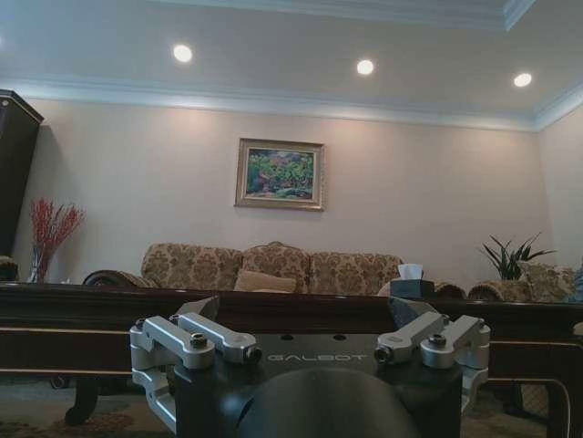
### How far is pixel (546, 60) from where the picture was taken?
A: 2.93 metres B: 1.44 metres
A: 2.93 metres

### How much distance separates the camera from pixel (520, 130)?
A: 5.87 metres B: 3.62 metres
B: 3.62 metres

### Estimate the distance between the camera and pixel (145, 46).
A: 1.88 metres B: 2.91 metres
B: 2.91 metres

